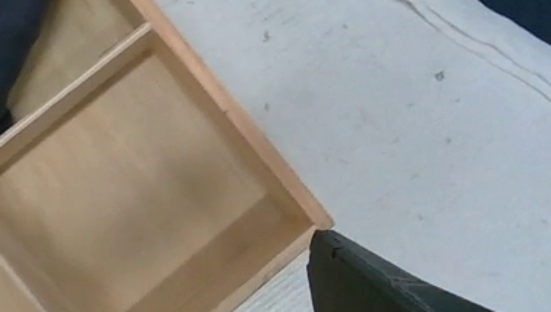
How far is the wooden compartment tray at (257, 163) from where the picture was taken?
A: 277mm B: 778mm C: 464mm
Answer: A
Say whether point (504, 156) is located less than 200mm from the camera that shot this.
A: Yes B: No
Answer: B
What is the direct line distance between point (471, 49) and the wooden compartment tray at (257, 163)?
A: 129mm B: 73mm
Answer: A
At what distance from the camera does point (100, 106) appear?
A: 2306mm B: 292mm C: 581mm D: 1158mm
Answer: B
